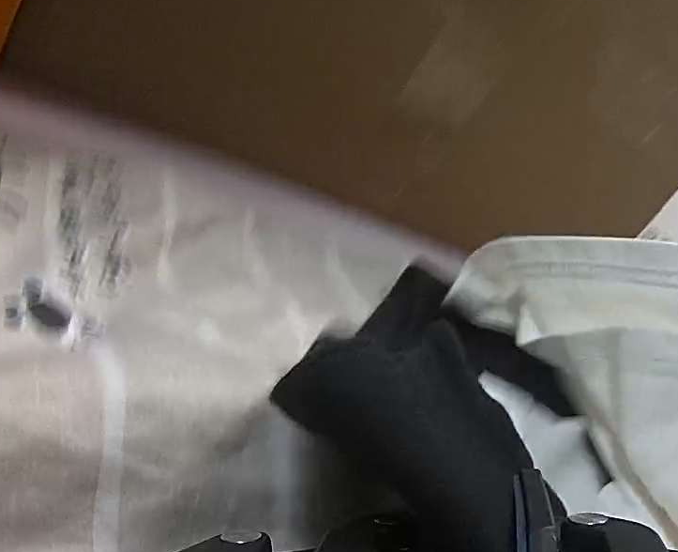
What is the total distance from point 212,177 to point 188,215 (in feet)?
0.160

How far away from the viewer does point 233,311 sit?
0.232 m

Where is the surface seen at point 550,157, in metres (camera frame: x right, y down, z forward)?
(0.126, -0.073, 0.405)

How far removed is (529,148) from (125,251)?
0.860ft

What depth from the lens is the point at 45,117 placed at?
267 millimetres

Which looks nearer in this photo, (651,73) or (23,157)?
(23,157)

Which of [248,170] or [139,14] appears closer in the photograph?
[139,14]

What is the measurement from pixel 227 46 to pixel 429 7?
100 mm

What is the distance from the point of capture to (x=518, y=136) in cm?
39.1

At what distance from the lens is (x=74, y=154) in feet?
0.810

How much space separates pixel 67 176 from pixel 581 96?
0.947 ft

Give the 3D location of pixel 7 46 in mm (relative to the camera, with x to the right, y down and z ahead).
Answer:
(-156, -103, 283)

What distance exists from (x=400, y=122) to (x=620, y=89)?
13.9 centimetres

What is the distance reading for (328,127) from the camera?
14.10 inches

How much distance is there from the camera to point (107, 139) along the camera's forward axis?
10.94 inches

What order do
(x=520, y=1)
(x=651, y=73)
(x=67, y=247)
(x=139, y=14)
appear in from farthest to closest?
(x=651, y=73)
(x=520, y=1)
(x=139, y=14)
(x=67, y=247)

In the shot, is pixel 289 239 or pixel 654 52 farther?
pixel 654 52

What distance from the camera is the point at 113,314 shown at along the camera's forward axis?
0.193m

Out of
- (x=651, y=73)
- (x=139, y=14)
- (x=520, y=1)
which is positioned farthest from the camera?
(x=651, y=73)

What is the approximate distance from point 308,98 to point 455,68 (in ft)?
0.258

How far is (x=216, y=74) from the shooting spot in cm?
32.4

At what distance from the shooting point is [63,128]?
0.870 feet

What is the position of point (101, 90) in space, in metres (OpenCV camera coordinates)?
(-0.115, -0.087, 0.312)
